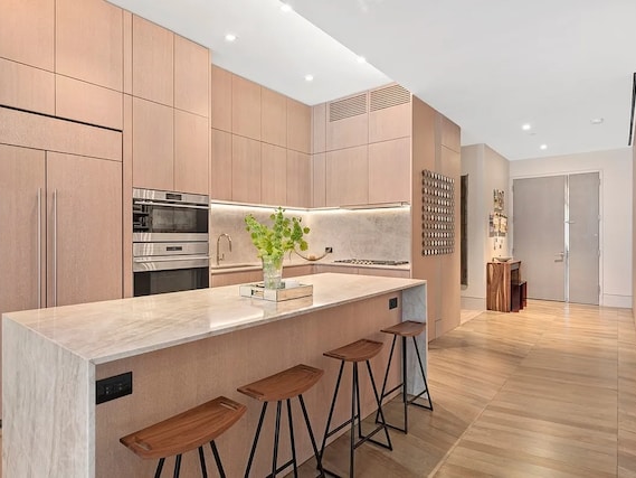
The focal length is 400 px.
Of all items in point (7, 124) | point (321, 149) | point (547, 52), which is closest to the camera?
point (7, 124)

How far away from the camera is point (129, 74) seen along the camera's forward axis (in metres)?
3.25

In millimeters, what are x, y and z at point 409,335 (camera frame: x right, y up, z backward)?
(626, -659, -2762)

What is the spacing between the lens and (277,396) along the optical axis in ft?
5.69

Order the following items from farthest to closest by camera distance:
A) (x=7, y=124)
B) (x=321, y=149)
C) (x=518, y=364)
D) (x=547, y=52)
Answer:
(x=321, y=149), (x=518, y=364), (x=547, y=52), (x=7, y=124)

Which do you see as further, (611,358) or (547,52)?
(611,358)

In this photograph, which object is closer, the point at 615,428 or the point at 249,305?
the point at 249,305

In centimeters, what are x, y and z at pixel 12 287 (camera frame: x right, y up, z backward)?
(-204, -32, -260)

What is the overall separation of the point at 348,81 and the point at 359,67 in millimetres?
414

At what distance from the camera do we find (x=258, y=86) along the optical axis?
4.89m

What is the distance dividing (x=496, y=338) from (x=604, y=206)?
13.7 feet

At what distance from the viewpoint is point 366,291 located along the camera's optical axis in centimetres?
261

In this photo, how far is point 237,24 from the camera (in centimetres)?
339

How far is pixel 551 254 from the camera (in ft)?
26.5

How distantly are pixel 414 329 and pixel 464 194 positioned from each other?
4.93 meters

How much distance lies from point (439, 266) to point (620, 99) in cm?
280

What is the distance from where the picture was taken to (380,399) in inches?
111

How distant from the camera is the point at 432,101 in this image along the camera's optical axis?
482 cm

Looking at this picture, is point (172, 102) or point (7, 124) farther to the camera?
point (172, 102)

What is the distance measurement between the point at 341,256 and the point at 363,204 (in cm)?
89

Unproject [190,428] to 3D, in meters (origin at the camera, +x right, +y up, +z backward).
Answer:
(-0.44, -0.66, -1.38)

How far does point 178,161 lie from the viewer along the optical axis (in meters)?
3.64

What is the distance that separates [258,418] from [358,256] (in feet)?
11.6
